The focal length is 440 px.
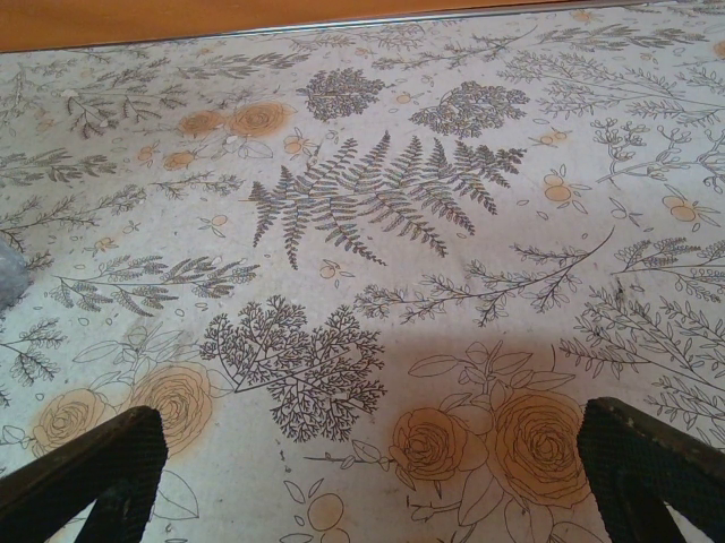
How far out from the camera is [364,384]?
0.176 m

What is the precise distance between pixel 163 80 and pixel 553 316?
32.3 cm

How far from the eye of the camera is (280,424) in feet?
0.557

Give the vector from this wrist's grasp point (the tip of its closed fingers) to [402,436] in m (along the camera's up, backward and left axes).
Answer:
(-0.027, -0.067, -0.012)

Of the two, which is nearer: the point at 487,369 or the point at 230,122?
the point at 487,369

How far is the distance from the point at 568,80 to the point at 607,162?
0.080m

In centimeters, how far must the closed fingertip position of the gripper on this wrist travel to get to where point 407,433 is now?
7.4

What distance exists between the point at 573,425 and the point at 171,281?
0.617ft

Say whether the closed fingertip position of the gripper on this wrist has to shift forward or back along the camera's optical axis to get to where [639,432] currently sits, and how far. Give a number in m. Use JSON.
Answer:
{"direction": "back", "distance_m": 0.021}

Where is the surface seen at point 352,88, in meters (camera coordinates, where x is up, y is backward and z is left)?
(0.128, -0.302, 0.008)

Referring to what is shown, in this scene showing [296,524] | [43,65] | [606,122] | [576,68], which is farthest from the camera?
[43,65]

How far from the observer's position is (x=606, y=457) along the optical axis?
3.36 inches

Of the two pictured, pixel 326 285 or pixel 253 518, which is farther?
pixel 326 285

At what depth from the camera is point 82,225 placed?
247 mm

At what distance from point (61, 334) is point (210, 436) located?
0.096m

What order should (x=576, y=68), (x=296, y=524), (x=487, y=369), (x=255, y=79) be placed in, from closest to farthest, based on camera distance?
(x=296, y=524) < (x=487, y=369) < (x=576, y=68) < (x=255, y=79)

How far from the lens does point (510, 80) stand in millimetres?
290

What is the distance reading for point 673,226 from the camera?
0.678 feet

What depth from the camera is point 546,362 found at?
0.174 meters

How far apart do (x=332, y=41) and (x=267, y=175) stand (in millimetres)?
157

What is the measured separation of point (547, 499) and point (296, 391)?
0.098 metres

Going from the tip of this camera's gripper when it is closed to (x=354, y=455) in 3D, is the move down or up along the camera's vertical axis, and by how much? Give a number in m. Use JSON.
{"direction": "down", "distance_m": 0.033}

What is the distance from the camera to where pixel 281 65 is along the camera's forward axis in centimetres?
33.1

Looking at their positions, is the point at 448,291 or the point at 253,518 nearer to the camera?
the point at 253,518

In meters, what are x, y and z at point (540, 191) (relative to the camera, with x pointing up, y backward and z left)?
(0.044, -0.228, -0.092)

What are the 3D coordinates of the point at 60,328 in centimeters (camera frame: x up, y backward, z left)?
(-2.5, -20.7, 14.4)

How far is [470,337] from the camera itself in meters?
0.183
